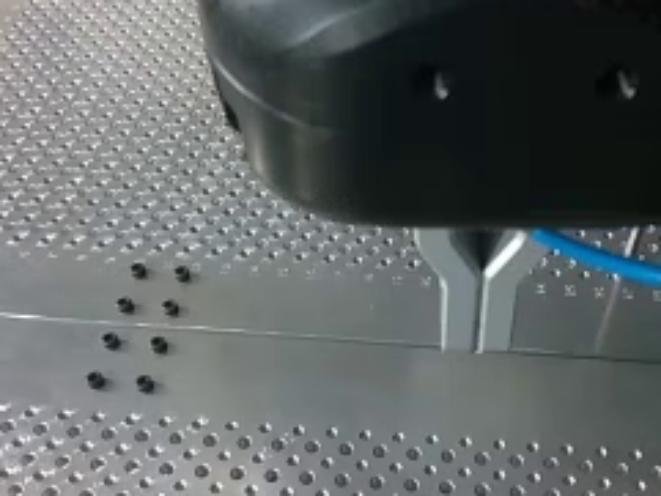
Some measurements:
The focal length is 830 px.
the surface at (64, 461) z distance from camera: 20 inches
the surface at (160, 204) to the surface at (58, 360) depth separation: 4 inches
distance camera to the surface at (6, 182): 26 inches
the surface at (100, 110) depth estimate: 28 inches
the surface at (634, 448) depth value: 19 inches
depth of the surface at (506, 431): 19 inches
